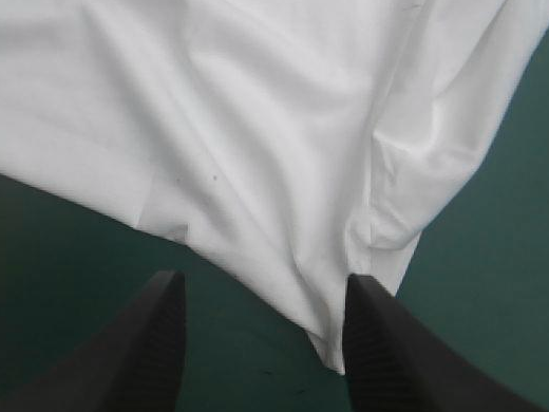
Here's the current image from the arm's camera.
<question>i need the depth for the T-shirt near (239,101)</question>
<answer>Approx. 28.8 centimeters.</answer>
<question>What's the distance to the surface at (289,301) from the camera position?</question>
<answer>Approx. 28.1 centimeters.</answer>
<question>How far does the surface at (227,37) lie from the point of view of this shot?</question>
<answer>Approx. 29.0 centimeters.</answer>
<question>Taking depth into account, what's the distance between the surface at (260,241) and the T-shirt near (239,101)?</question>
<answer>Approx. 7.9 centimeters.</answer>
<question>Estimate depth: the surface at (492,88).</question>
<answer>Approx. 26.5 centimeters.</answer>
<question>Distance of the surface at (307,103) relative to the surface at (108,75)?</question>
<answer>Approx. 11.6 centimeters.</answer>
